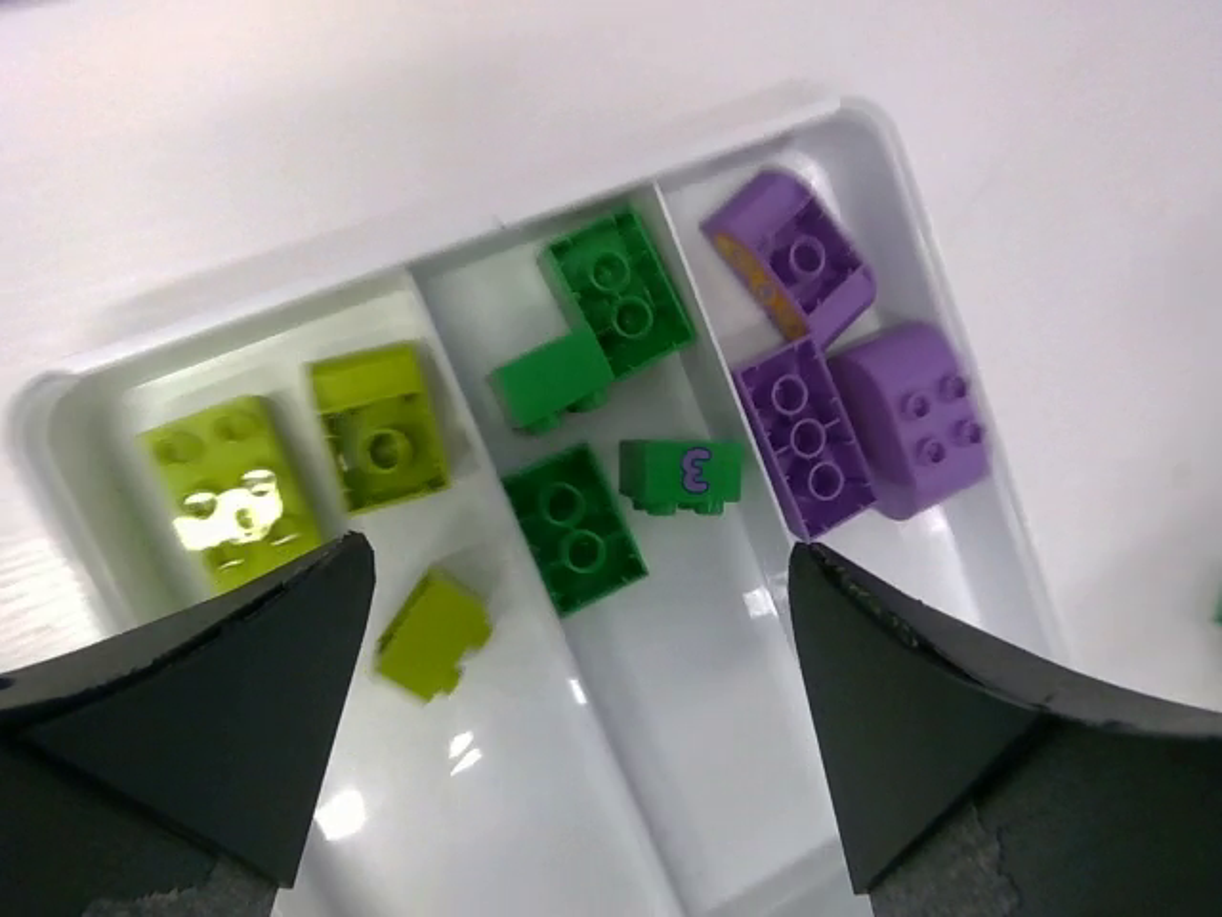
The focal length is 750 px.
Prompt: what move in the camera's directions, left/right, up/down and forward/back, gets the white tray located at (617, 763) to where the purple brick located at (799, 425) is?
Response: right 6 centimeters, then up 12 centimeters, then back 1 centimeter

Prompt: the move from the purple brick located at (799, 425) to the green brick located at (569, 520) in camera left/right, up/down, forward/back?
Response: left 8 centimeters, then down 3 centimeters, then back 2 centimeters

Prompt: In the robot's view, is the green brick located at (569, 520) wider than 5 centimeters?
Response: no

